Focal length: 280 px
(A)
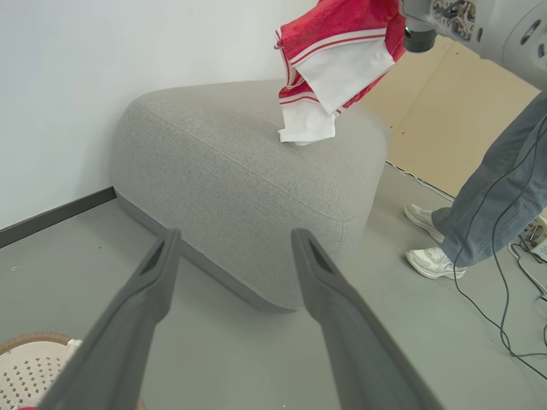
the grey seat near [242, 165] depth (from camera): 20 inches
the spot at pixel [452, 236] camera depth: 43 inches
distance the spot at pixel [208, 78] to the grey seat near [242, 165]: 19 inches
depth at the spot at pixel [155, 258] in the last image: 3 inches
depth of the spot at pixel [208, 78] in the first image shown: 32 inches
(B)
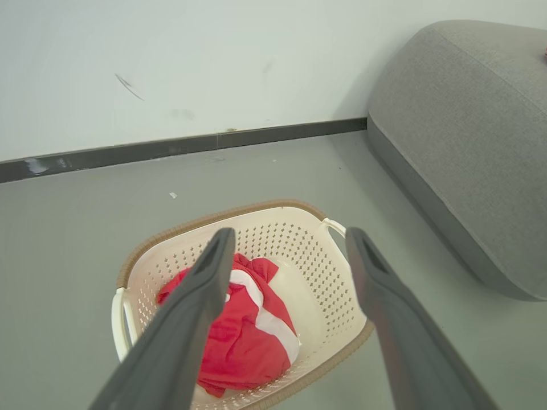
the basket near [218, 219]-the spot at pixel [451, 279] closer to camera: the basket near [218, 219]
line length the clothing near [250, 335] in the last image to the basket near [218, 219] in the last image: 7 inches
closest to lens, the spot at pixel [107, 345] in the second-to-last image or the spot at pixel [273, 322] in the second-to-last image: the spot at pixel [107, 345] in the second-to-last image
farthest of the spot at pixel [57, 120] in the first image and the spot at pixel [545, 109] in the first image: the spot at pixel [545, 109] in the first image
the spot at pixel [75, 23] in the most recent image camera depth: 15 inches
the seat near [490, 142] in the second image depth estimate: 17 inches
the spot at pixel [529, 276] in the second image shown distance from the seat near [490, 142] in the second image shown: 9 inches
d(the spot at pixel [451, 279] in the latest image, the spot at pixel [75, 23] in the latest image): 31 inches
